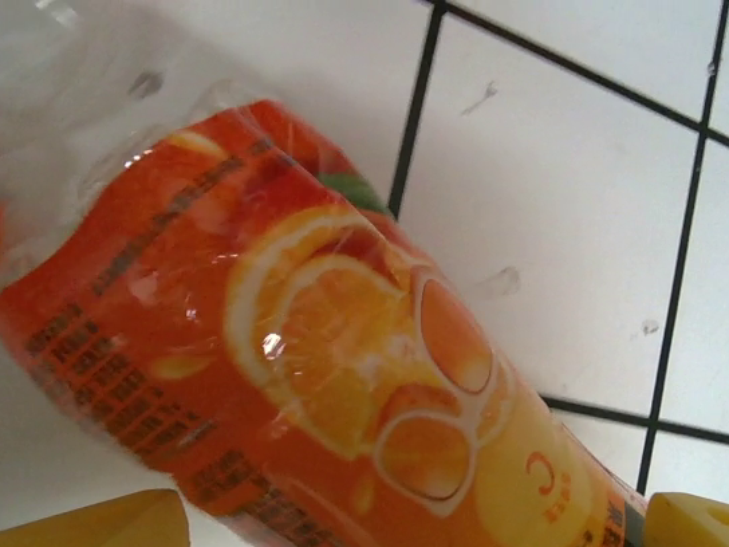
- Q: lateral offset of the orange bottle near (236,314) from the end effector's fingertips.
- left by 0.9 inches
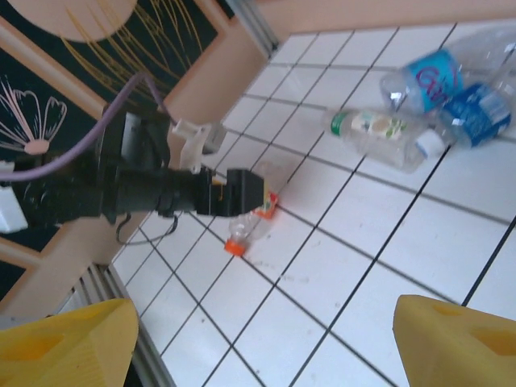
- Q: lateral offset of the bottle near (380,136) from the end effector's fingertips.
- right by 6.0 inches
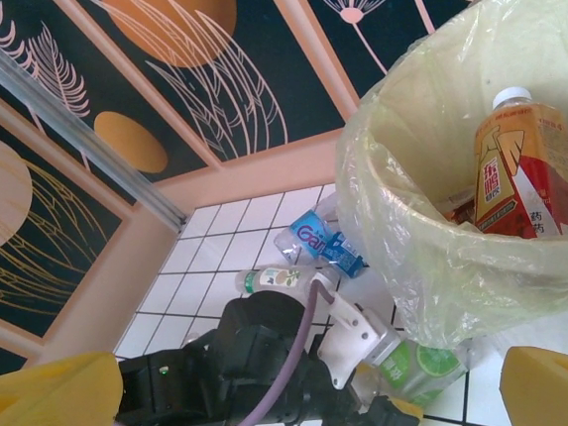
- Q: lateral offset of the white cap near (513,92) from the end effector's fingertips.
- right by 6.9 inches
